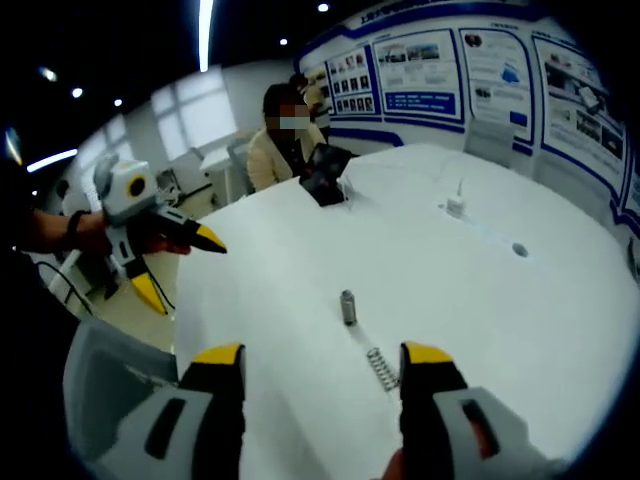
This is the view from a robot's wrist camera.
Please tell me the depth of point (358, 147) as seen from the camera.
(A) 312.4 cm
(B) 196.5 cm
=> (A) 312.4 cm
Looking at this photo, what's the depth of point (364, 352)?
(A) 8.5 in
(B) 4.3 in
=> (A) 8.5 in
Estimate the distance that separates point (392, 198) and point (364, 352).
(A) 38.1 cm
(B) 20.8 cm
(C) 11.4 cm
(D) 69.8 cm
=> (A) 38.1 cm
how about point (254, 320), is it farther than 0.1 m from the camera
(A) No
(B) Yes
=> (B) Yes
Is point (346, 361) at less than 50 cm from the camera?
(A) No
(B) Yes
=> (B) Yes
